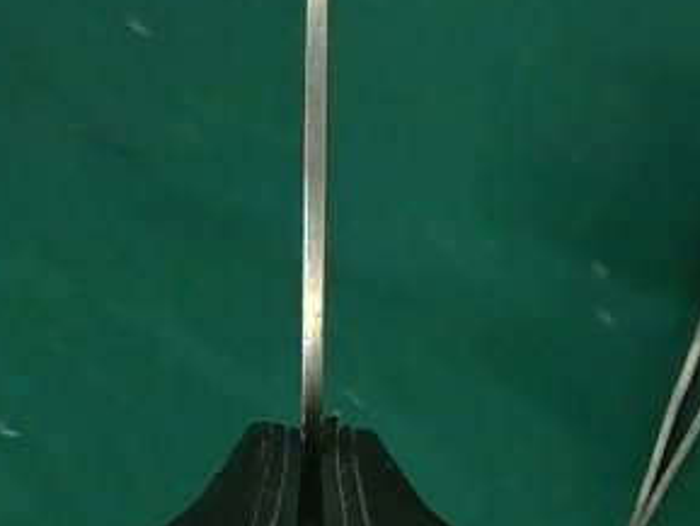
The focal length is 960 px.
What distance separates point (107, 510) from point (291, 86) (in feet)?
0.531

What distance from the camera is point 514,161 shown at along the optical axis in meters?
0.186

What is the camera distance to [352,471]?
0.381 feet

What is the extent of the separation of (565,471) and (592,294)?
1.64 inches

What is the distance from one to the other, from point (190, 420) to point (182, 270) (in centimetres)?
4.6

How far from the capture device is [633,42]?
16.8 centimetres

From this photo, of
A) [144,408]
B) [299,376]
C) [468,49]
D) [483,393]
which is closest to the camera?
[468,49]

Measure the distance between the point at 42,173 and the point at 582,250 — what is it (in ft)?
0.492

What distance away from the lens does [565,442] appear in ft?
0.659

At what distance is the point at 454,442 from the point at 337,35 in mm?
93

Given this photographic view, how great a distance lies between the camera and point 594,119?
0.175 m

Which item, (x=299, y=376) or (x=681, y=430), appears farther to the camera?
(x=299, y=376)

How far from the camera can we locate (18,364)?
29.7 centimetres

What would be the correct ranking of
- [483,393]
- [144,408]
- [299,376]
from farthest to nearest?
[144,408] > [299,376] > [483,393]

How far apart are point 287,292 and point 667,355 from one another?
0.088 m

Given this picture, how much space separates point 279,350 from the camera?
0.235 metres

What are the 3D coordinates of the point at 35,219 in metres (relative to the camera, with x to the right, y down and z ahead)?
(-0.089, -0.012, 0.268)

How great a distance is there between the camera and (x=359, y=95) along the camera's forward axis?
19.9cm

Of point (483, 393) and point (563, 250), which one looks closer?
point (563, 250)

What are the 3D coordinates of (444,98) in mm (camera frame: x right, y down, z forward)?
(18, -32, 189)

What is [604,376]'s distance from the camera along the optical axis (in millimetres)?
191

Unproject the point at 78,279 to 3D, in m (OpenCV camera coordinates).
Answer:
(-0.077, 0.005, 0.267)

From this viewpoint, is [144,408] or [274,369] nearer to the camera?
[274,369]
